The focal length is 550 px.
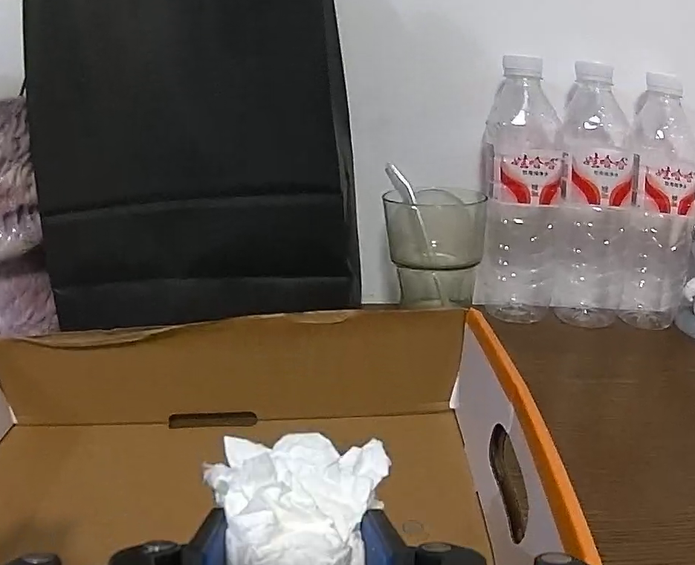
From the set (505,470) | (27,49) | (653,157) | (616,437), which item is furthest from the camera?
(653,157)

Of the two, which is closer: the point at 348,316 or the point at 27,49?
the point at 348,316

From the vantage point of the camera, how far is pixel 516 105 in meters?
0.41

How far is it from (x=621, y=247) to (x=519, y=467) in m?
0.29

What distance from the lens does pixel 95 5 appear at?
1.181 feet

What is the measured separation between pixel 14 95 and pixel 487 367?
528mm

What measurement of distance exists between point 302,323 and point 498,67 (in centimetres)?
29.3

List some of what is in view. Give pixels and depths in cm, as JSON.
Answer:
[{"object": "spoon", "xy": [403, 186], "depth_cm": 48.3}, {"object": "open cardboard box", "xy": [221, 376], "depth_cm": 32.9}, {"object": "crumpled white tissue", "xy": [295, 480], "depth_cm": 13.4}, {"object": "black paper bag", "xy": [183, 153], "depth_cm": 38.6}]

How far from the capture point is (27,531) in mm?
243

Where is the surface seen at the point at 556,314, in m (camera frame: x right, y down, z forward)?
(0.184, 0.023, 0.465)

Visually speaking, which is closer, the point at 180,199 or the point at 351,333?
the point at 351,333

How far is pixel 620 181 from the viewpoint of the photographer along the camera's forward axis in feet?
1.33

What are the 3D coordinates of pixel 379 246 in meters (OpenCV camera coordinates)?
(0.029, -0.033, 0.497)

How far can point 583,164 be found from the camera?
0.41 meters

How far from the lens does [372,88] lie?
46.3cm

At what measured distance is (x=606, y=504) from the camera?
0.828 ft

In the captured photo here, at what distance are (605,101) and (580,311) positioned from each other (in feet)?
0.60

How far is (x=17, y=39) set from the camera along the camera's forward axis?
0.46 meters
